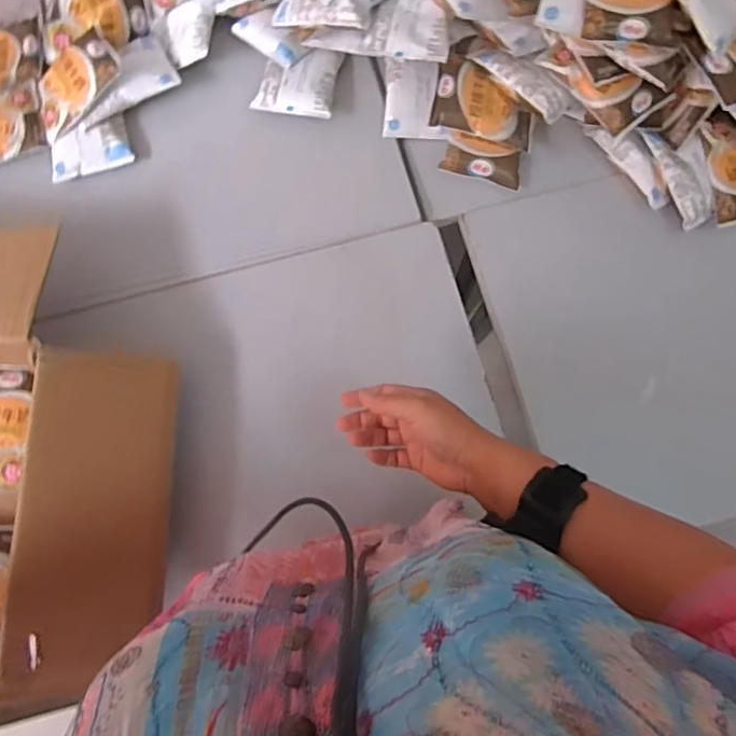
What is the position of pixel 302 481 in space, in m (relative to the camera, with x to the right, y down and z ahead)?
(-0.071, 0.118, 0.671)

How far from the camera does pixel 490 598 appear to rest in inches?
11.41

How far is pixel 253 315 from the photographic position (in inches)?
26.94

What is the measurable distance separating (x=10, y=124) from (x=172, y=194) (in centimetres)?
22.2

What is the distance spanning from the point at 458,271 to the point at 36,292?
0.455 meters

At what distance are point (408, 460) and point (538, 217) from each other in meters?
0.348

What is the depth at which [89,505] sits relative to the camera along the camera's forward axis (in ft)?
1.904

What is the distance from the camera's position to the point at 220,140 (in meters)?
0.722

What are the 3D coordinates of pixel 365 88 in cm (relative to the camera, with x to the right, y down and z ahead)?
(-0.3, -35.0, 73.6)

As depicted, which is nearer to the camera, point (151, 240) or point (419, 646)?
point (419, 646)

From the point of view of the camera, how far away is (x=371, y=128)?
72.4cm

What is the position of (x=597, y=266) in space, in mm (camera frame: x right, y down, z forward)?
(270, -122, 723)

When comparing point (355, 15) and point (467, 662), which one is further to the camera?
point (355, 15)

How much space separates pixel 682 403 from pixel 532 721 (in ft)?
1.799

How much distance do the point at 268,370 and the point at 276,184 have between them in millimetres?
221

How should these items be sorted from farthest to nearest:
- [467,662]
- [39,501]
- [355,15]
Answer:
[355,15] → [39,501] → [467,662]

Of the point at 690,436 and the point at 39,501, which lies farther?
the point at 690,436

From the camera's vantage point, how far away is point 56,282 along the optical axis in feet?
2.219

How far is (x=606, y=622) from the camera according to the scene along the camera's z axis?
272 mm

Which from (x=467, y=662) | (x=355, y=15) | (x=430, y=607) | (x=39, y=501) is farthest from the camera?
(x=355, y=15)

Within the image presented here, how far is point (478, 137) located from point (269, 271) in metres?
0.292

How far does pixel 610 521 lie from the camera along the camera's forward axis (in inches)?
17.16

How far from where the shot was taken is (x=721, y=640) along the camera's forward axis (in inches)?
11.48
